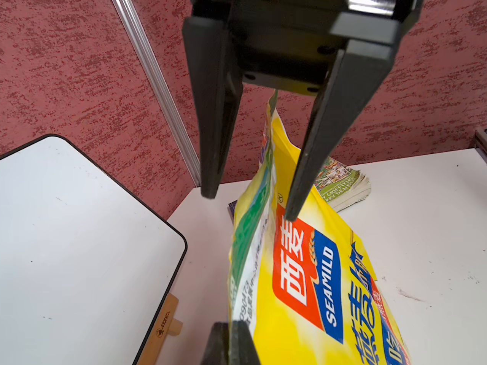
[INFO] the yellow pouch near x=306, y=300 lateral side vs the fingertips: right
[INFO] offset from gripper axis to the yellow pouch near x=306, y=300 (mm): right 46, down 38
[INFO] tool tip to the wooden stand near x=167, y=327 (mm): 312
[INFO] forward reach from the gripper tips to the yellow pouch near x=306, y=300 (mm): 47
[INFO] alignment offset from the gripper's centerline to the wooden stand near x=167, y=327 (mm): left 88, down 241
